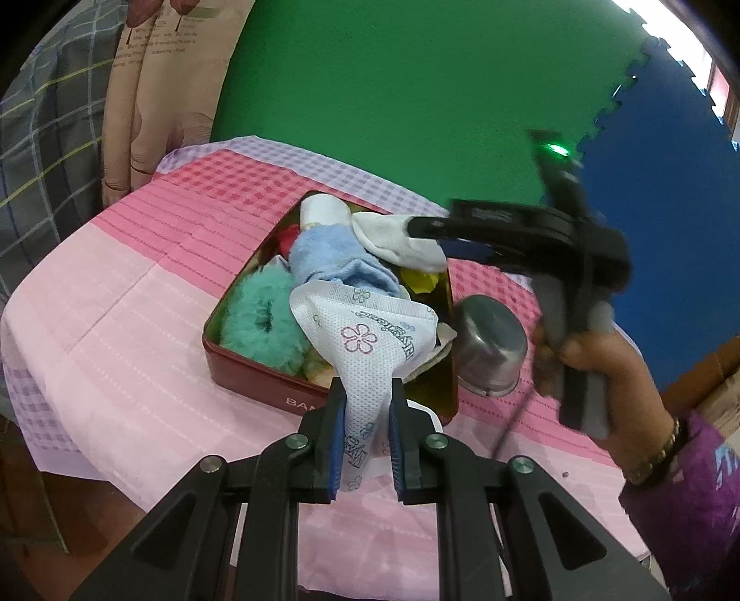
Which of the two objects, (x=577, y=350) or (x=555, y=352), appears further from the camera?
(x=555, y=352)

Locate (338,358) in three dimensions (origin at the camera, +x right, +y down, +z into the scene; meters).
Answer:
(-0.011, 0.016, 0.107)

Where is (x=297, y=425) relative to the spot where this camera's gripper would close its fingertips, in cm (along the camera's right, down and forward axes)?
(-4.9, 4.1, 5.2)

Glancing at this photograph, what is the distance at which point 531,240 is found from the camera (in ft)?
0.455

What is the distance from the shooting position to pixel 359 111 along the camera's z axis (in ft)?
1.465

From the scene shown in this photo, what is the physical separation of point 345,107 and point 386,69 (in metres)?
0.114

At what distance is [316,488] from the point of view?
61mm

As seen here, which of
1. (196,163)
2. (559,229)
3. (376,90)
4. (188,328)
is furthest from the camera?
(376,90)

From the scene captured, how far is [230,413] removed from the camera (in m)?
0.169

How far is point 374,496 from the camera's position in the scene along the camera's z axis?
0.542 ft

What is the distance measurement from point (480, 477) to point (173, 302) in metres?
0.248

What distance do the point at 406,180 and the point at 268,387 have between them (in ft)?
1.610

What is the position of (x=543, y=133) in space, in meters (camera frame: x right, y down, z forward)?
(0.121, -0.125, 0.140)

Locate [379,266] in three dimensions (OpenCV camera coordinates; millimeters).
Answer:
(6, -29, 173)

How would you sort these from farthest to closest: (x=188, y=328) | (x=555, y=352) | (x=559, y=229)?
(x=188, y=328) > (x=555, y=352) > (x=559, y=229)

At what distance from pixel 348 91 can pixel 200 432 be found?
576 mm

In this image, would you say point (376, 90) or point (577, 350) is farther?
point (376, 90)

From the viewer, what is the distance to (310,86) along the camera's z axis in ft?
1.389

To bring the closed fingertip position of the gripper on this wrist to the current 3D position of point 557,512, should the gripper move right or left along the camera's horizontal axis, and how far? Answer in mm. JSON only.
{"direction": "right", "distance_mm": 46}

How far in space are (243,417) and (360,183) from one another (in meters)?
0.437

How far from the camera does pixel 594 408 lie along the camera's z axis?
13.0 centimetres

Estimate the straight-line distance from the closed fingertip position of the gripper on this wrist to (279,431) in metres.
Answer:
0.086

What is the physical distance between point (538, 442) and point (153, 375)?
0.353 m

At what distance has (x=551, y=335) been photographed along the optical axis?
15.6 cm

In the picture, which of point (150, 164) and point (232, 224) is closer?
point (232, 224)

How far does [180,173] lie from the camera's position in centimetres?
32.6

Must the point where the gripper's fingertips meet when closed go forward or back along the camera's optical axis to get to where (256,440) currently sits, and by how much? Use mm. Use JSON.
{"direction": "forward", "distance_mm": 34}
